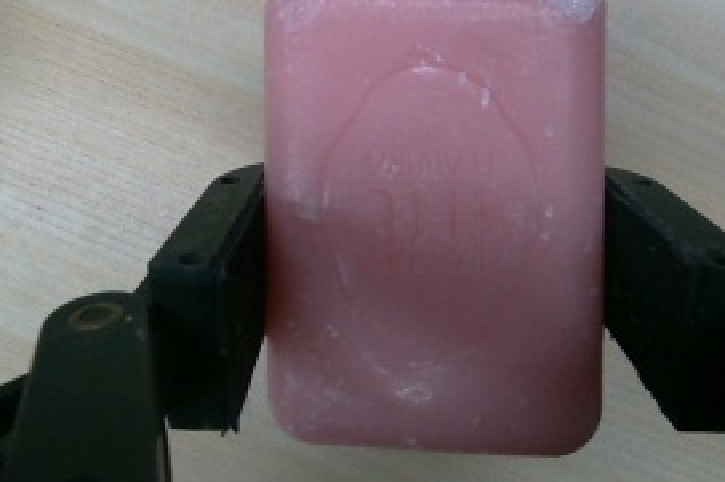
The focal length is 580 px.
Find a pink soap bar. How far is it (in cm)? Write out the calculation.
Location: (438, 51)
Endpoints: (267, 205), (601, 205)
Size in the image = 601 − 267 = 334 px
True size ≈ 4.8 cm
Depth = focal length × true size ÷ size in the image = 580 × 4.8 ÷ 334 = 8.3 cm
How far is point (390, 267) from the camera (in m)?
0.08
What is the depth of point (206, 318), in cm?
7.0
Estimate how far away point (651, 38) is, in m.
0.13
